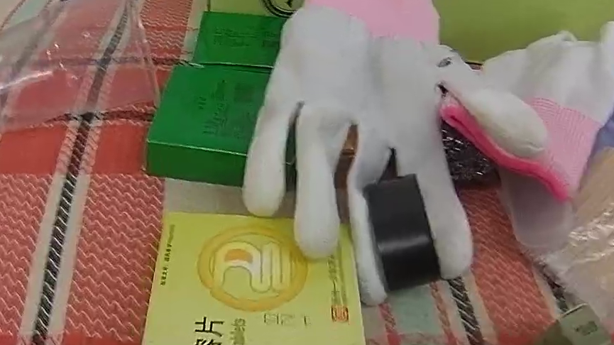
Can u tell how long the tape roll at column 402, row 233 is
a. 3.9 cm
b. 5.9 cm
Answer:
a
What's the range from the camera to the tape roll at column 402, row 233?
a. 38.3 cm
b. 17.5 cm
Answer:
b
